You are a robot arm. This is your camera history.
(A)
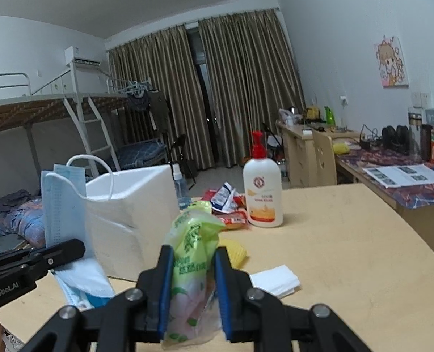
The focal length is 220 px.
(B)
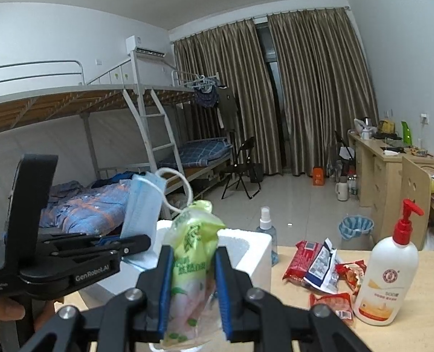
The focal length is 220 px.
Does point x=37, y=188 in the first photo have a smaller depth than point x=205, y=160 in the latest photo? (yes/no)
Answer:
yes
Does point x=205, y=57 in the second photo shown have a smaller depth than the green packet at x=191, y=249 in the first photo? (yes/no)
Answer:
no
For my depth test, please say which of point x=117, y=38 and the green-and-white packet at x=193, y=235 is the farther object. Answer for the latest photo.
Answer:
point x=117, y=38
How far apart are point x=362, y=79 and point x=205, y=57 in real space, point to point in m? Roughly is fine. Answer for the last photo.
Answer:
2.7 m
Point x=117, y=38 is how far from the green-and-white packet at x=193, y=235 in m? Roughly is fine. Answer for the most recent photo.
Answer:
3.7 m
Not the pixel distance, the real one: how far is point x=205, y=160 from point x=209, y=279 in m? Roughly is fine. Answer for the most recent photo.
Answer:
3.1 m
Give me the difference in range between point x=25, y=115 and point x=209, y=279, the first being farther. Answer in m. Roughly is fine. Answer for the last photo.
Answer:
1.2 m
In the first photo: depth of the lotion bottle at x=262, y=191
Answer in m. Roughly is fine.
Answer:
0.4 m
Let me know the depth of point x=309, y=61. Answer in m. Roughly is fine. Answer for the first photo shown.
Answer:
2.6 m
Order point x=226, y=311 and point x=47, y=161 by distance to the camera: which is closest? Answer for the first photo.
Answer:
point x=226, y=311
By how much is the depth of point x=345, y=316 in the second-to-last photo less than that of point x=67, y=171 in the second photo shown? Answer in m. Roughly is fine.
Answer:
1.9 m
